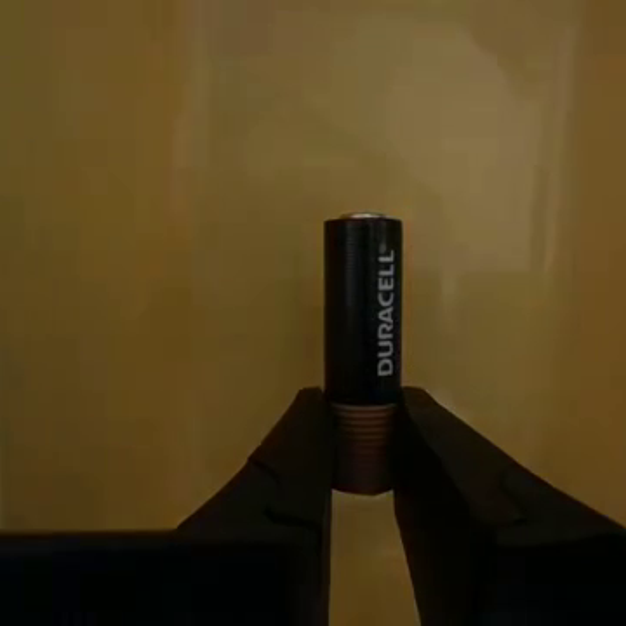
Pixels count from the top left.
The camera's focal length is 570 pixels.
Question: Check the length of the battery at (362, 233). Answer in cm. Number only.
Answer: 4.6

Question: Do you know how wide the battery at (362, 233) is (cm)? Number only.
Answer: 1.3

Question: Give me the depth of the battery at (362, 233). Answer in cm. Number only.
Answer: 9.1

